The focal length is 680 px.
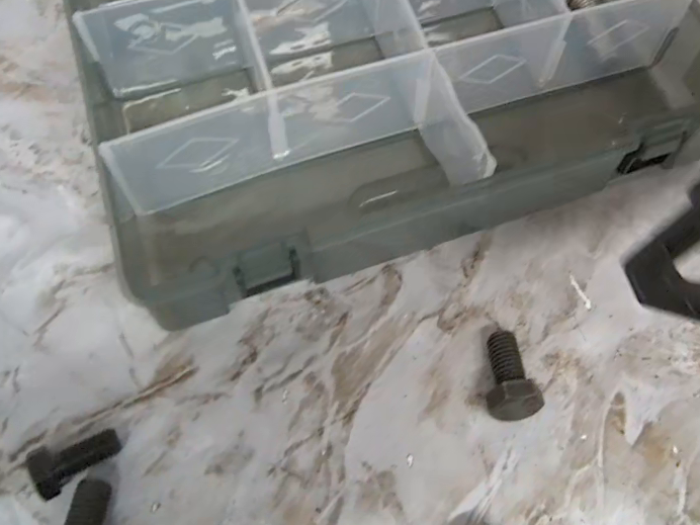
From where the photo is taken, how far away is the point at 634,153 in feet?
1.005

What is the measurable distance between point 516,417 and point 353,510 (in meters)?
0.076

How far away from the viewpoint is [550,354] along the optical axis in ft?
0.999

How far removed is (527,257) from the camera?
1.063 ft

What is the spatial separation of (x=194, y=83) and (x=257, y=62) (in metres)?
0.068

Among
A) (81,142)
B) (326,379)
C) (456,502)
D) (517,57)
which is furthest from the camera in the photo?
(81,142)

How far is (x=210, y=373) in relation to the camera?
30.3 centimetres

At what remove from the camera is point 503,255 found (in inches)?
12.79

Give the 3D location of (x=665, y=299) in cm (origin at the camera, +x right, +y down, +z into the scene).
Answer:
(8.9, 1.0, 18.5)

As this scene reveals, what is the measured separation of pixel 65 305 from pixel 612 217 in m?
0.261

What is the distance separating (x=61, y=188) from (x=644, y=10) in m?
0.296

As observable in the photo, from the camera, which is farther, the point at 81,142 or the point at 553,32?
the point at 81,142

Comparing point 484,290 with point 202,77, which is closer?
point 484,290

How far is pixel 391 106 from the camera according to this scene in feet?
1.079

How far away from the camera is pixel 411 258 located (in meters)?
0.324

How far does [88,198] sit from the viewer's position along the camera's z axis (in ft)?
1.108

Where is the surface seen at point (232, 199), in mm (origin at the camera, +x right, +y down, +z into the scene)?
(-55, -28, 336)

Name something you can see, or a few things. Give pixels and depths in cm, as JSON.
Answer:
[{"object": "open grey organizer box", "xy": [397, 231], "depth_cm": 29.1}]
